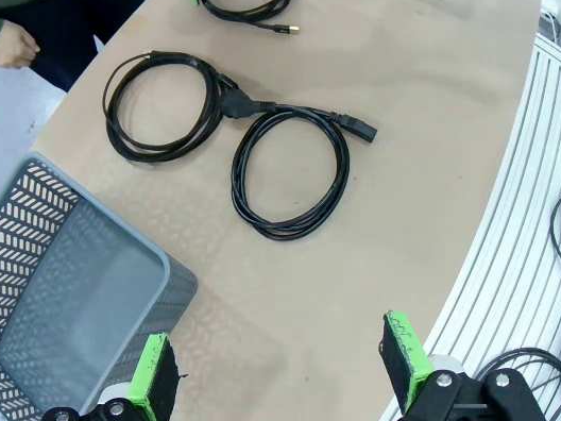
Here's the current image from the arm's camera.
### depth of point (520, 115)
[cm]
approx. 61.2 cm

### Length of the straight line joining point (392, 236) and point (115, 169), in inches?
approx. 14.1 in

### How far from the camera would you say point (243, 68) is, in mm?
approx. 496 mm

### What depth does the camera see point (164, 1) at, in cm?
approx. 54.2 cm

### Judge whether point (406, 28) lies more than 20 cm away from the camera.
yes

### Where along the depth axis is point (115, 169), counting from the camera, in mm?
approx. 471 mm

